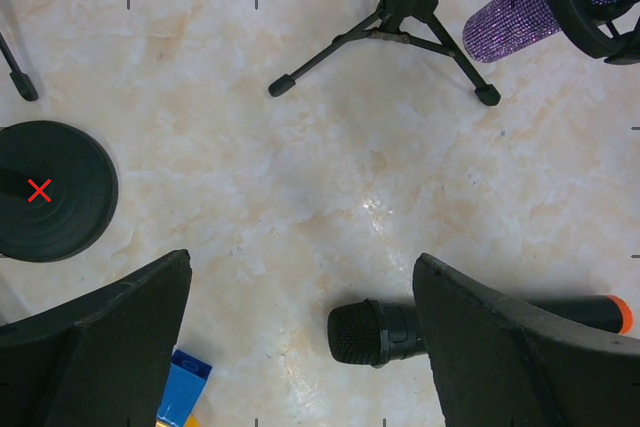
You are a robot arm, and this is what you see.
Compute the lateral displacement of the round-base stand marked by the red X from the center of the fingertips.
Best guess: 19.1 cm to the left.
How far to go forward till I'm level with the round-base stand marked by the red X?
11.2 cm or so.
